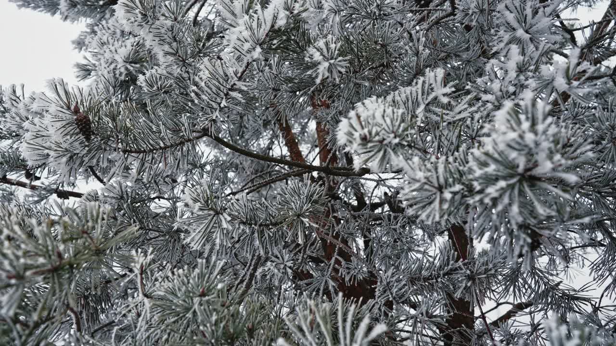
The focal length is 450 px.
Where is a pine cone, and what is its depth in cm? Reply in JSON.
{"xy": [83, 124], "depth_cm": 50.5}
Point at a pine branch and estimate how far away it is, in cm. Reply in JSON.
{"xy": [292, 163], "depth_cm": 66.1}
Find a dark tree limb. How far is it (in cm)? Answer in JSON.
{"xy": [510, 313], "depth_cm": 93.2}
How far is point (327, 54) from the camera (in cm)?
54.3
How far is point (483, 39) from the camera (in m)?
0.698
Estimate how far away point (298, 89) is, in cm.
66.1
